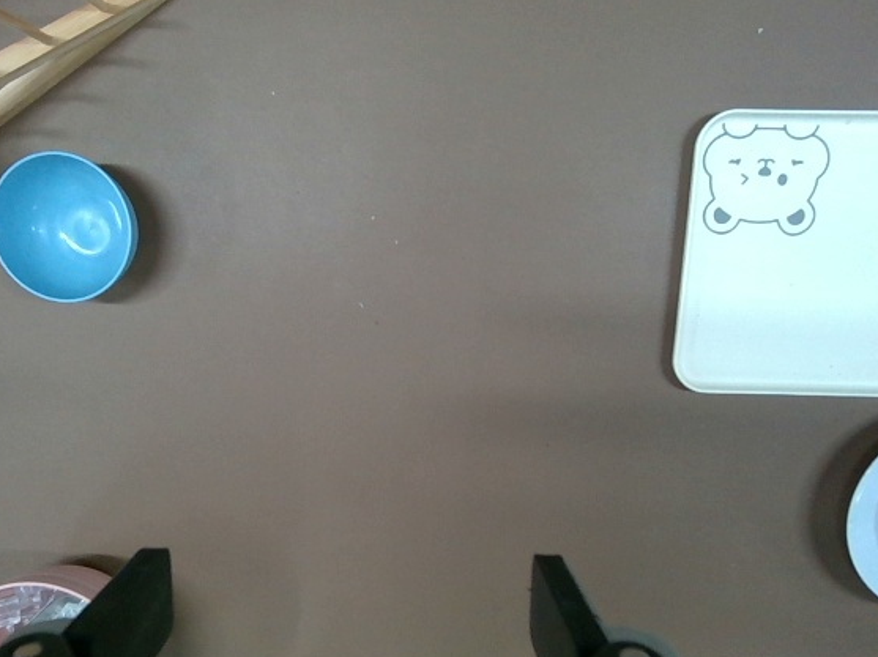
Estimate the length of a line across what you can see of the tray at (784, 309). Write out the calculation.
Real size ≈ 26.9 cm
Edges: (781, 392), (786, 110)
Size in the image = √((786 − 781)² + (392 − 110)²) = 282 px
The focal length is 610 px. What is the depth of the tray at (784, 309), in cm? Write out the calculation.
Distance from the camera = focal length × real size ÷ size in the image = 610 × 26.9 ÷ 282 = 58.2 cm
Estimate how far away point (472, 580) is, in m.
0.659
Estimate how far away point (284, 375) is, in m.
0.625
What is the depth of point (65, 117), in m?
0.586
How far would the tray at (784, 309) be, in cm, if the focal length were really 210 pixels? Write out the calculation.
Distance from the camera = focal length × real size ÷ size in the image = 210 × 26.9 ÷ 282 = 20.0 cm
